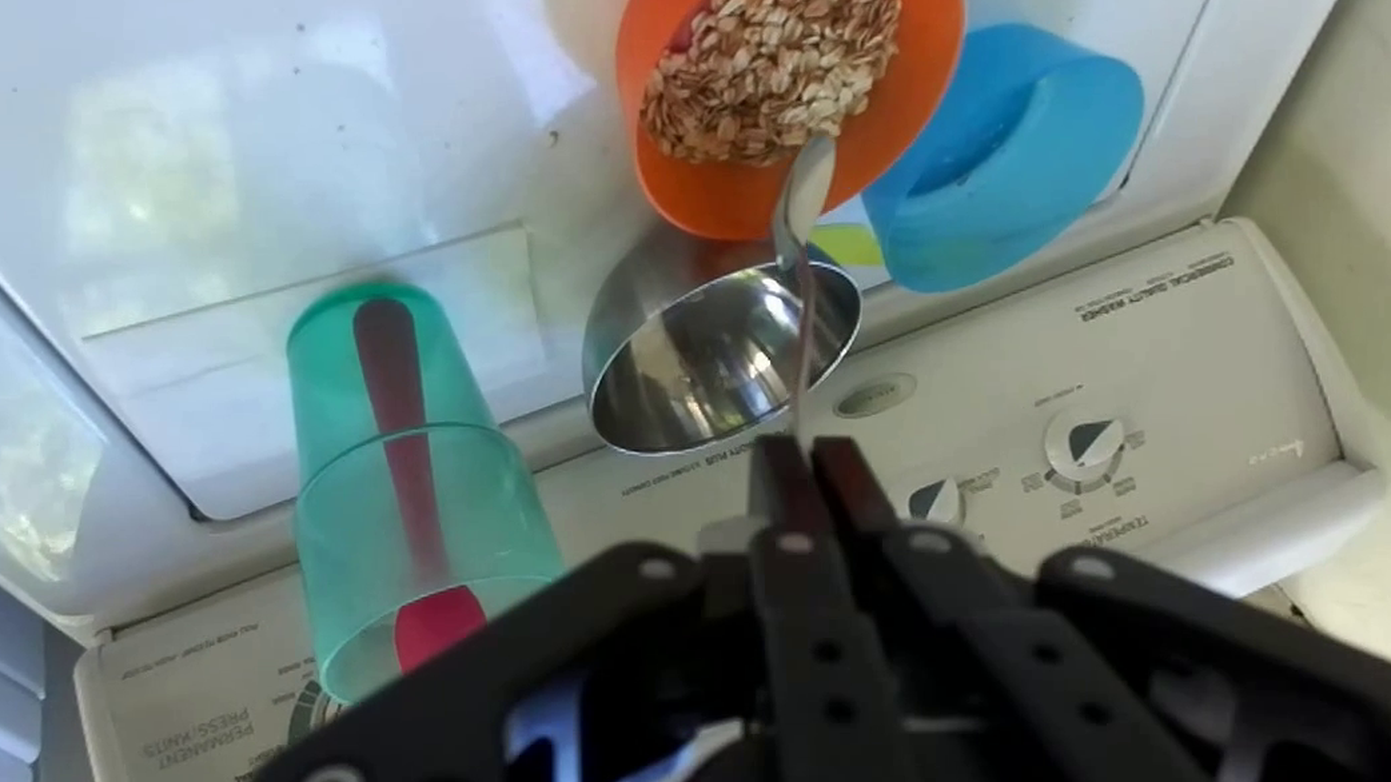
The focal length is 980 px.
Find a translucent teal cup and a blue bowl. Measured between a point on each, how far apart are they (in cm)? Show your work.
Translucent teal cup: at (422, 527), depth ≈ 30.8 cm
Blue bowl: at (1009, 163), depth ≈ 44.9 cm
Difference in the image plane ≈ 28.2 cm
Depth difference = 44.9 - 30.8 = 14.1 cm
Distance = √(difference in the image plane² + depth difference²) = √(28.2² + 14.1²) = 31.5 cm
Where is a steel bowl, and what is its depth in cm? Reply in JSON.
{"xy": [689, 354], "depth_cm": 42.9}
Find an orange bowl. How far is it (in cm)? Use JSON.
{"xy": [713, 196], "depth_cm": 36.1}
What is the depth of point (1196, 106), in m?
0.498
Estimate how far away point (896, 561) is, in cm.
12.4
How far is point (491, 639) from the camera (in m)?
0.105
